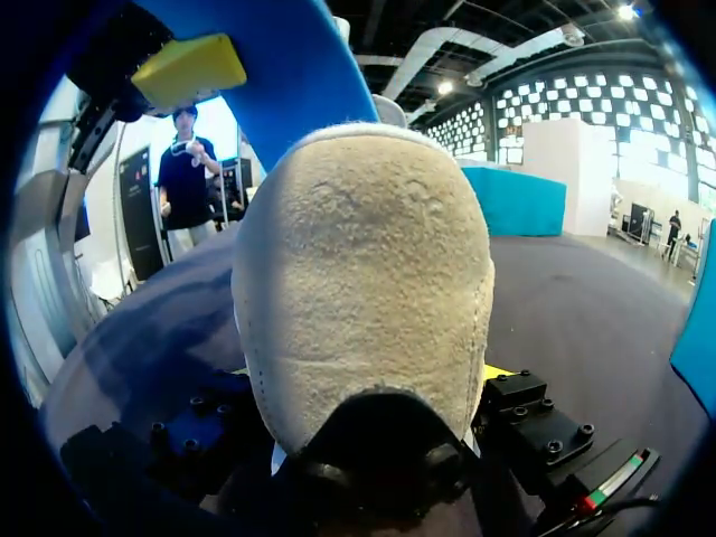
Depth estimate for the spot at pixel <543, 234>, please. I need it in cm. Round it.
46 cm

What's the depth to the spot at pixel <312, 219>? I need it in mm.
49 mm

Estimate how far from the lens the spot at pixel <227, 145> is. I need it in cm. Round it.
150 cm

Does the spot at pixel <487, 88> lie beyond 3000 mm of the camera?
yes

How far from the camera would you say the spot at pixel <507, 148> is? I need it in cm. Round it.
447 cm

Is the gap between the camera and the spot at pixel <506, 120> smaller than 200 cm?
no

